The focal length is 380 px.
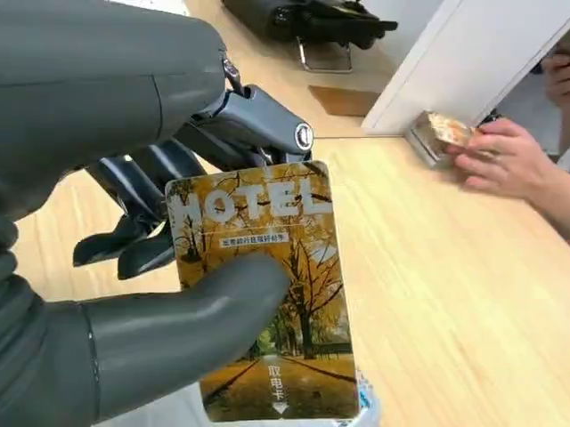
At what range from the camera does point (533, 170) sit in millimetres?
448

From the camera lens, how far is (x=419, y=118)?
43.3cm

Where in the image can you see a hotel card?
(307, 307)

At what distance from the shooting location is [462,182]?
448mm

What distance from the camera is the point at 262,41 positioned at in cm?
45.2

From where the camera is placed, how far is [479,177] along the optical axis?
1.452 ft

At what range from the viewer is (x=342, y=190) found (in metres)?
0.33

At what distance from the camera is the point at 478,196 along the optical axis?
44.5 centimetres
